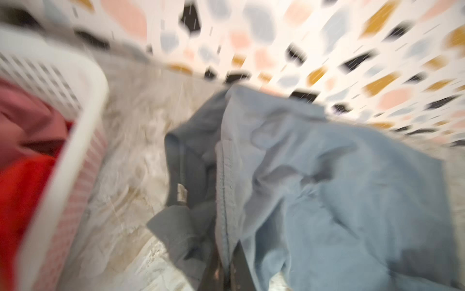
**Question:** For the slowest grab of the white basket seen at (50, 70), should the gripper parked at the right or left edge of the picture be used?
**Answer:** right

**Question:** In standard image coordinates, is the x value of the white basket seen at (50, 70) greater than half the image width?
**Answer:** no

